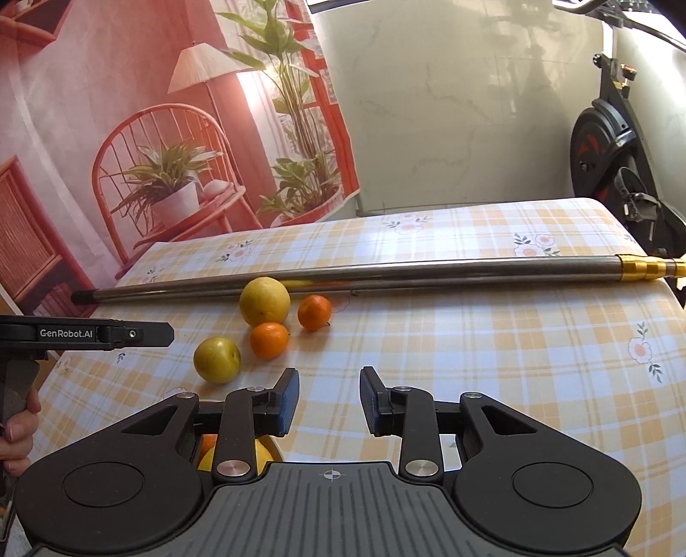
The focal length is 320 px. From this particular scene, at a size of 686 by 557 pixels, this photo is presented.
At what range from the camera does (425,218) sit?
44.4cm

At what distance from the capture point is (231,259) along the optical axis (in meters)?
0.50

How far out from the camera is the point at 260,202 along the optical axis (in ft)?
3.22

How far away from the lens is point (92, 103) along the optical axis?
506 mm

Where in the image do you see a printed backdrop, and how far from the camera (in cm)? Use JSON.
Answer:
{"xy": [129, 129], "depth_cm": 60.8}

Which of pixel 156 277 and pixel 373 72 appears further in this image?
pixel 373 72

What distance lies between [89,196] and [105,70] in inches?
13.13

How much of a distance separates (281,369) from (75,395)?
34.4 cm

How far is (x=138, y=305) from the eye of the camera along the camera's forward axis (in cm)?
47.9

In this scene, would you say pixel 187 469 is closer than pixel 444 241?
Yes

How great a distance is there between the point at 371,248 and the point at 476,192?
113.7cm

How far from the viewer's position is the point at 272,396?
0.10 metres

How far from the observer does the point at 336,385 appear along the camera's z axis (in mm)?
274

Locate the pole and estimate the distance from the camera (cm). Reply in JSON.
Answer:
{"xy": [343, 277], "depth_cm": 34.7}

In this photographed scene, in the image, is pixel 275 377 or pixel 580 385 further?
pixel 275 377

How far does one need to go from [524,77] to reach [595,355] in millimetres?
1293

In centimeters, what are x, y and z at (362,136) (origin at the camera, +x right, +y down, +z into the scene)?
(14.5, -69.1, 122.1)

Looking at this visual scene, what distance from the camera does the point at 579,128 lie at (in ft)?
2.63

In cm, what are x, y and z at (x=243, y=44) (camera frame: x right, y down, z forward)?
(-25.6, -77.6, 71.8)
